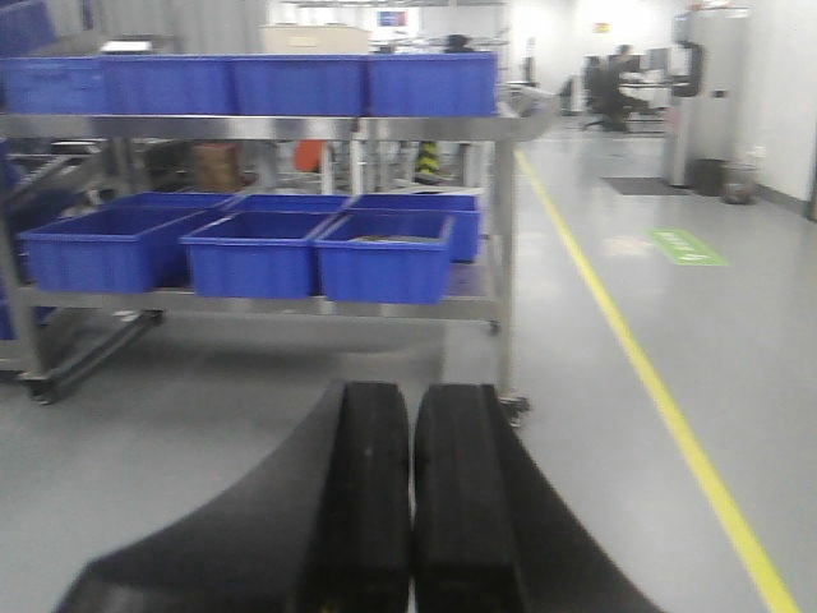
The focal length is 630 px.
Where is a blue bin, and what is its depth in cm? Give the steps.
Location: (378, 256)
Edge pixels: (319, 257), (448, 257)
Size in pixels = 448 − 319 = 129 px
Real size ≈ 34.3 cm
Depth = focal length × real size ÷ size in pixels = 630 × 34.3 ÷ 129 = 167.5 cm
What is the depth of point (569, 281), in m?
3.184
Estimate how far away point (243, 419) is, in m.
2.026
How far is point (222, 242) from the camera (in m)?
1.706
